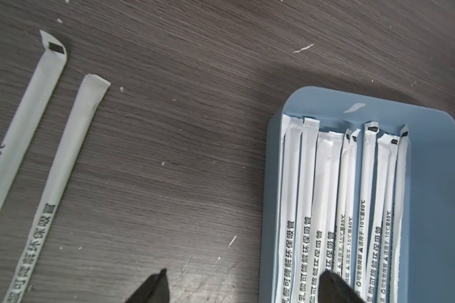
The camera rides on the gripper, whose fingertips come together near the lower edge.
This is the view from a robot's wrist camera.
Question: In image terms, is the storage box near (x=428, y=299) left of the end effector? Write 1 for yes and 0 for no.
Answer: 0

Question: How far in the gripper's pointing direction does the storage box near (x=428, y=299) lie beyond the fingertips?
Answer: 8 cm

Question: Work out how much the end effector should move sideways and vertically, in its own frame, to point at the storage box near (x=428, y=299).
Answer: right by 19 cm, down by 13 cm

